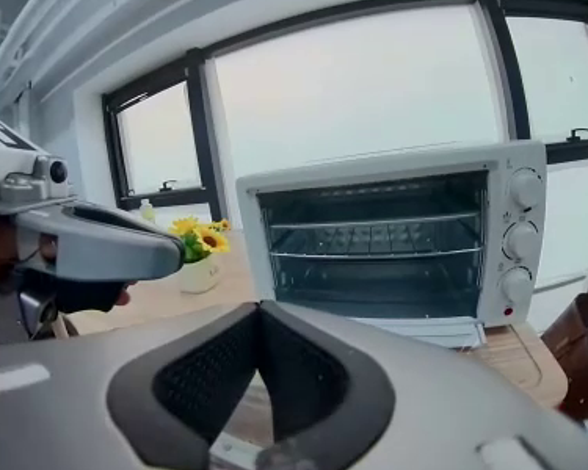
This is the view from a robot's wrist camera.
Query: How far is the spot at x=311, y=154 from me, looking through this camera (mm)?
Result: Maybe 1232mm.
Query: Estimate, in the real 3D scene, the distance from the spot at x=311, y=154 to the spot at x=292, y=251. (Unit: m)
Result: Around 0.961m.
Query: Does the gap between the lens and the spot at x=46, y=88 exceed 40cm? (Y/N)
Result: Y.
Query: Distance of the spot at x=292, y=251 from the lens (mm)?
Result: 394mm from the camera.
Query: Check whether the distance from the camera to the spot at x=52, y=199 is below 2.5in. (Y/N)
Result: N.
